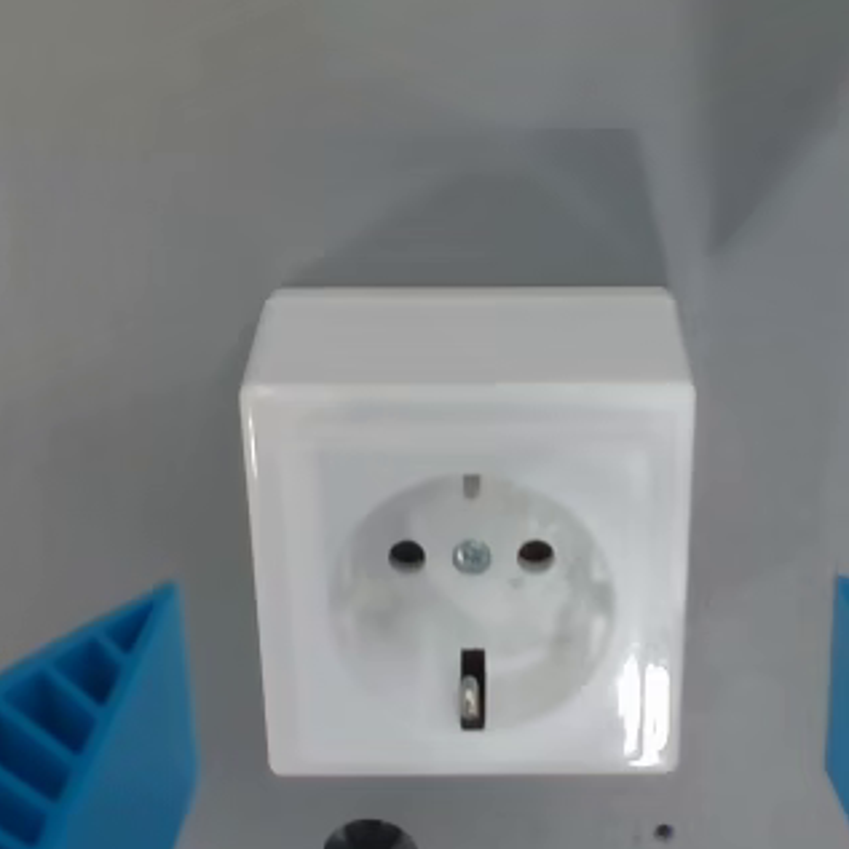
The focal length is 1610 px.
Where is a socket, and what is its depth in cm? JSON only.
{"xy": [470, 459], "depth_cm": 21.6}
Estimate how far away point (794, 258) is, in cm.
25.2
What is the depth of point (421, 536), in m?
0.236
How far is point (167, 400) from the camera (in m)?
0.262
